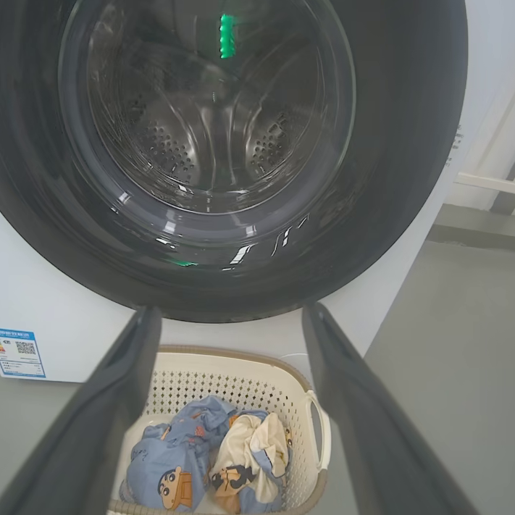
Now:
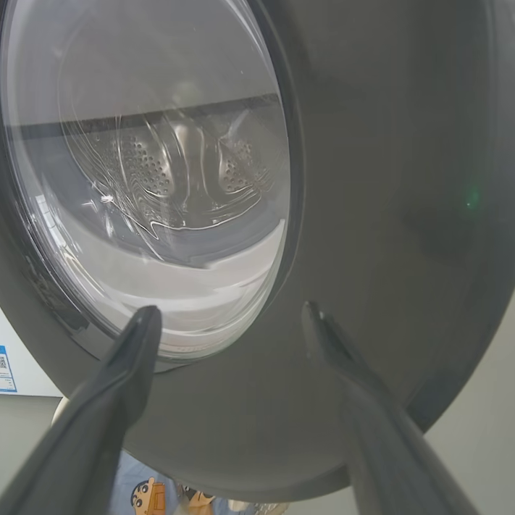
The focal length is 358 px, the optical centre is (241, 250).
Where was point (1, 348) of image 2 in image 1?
[30, 334]
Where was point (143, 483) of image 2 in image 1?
[170, 472]
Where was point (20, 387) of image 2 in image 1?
[48, 372]
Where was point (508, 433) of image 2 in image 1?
out of view
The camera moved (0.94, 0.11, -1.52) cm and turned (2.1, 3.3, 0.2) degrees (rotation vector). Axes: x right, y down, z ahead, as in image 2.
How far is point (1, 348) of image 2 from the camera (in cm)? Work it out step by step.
Match in image 1: (30, 334)
Lens distortion: small
Corrected for the turn = (30, 334) rotated by (-2.1, -3.3, -0.2) degrees = (-1, 352)
Parallax in y = 352 − 348 = 4 px, too small to triangulate
Depth by eye ≈ 50.0 cm
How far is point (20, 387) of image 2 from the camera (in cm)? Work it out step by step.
Match in image 1: (48, 372)
Lens distortion: small
Corrected for the turn = (48, 372) rotated by (-2.1, -3.3, -0.2) degrees = (18, 392)
Parallax in y = 392 − 387 = 5 px, too small to triangulate
Depth by eye ≈ 54.1 cm
